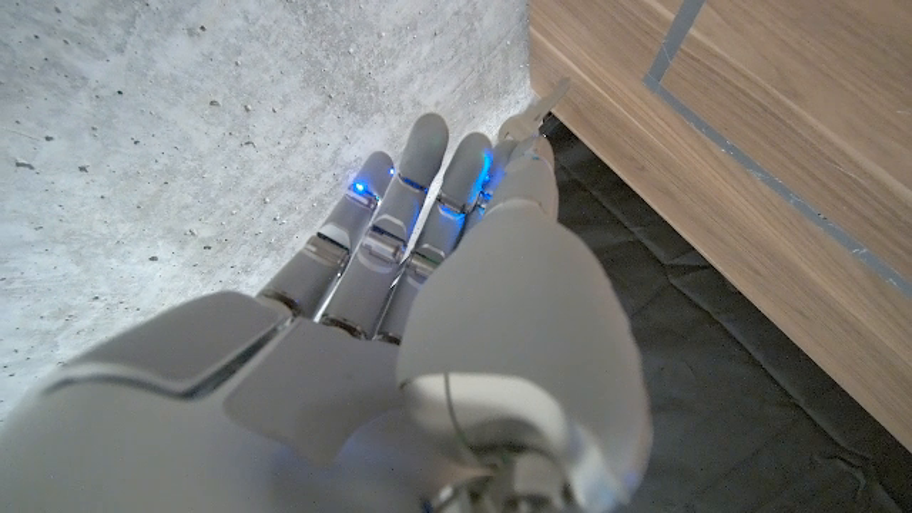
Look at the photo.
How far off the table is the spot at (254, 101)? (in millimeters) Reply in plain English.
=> Relative to the table, the height of the spot at (254, 101) is 361 millimeters.
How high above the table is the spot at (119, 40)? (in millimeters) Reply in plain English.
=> Measured up from the table, the spot at (119, 40) is at 382 millimeters.
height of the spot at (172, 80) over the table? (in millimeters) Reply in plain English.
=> Measured up from the table, the spot at (172, 80) is at 386 millimeters.
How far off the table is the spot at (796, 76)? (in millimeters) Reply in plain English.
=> The spot at (796, 76) is 0 millimeters above the table.
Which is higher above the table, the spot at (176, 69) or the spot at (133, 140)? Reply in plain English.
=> Of the spot at (176, 69) and the spot at (133, 140), the spot at (133, 140) is higher.
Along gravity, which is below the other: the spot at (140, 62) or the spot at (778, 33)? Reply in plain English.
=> The one that's lower is the spot at (778, 33).
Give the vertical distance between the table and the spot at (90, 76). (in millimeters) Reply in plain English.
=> Relative to the table, the height of the spot at (90, 76) is 415 millimeters.
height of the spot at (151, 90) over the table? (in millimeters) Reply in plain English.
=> The spot at (151, 90) is 403 millimeters above the table.
